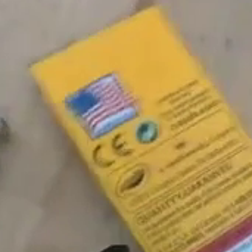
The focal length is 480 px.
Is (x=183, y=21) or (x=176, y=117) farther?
(x=183, y=21)

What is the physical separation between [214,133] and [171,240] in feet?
0.094

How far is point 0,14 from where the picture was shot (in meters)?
0.146

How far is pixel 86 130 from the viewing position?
119 millimetres

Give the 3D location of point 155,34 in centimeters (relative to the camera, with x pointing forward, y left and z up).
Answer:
(12.9, -0.8, 2.4)

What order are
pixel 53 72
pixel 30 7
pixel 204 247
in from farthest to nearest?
pixel 30 7
pixel 53 72
pixel 204 247

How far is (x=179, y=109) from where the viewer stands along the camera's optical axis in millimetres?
119

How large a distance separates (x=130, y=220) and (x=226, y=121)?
0.034m

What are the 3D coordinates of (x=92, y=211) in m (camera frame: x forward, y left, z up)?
(0.121, 0.008, -0.021)

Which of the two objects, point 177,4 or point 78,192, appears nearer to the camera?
point 78,192

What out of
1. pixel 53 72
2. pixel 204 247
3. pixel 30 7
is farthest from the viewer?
pixel 30 7

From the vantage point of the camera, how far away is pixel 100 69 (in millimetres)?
125

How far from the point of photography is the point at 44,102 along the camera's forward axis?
13.4 centimetres

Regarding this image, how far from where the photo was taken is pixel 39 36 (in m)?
0.143

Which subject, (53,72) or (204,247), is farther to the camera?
(53,72)

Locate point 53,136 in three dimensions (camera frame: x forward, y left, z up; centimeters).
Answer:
(13.0, 1.8, -0.3)

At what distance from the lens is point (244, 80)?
0.436 feet

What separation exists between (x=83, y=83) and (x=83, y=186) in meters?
0.026

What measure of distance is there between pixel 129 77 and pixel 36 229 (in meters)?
0.044

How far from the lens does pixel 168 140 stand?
0.379ft

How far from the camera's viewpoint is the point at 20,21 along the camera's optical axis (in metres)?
0.145

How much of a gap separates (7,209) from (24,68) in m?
0.040

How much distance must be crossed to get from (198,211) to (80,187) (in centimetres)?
3.2
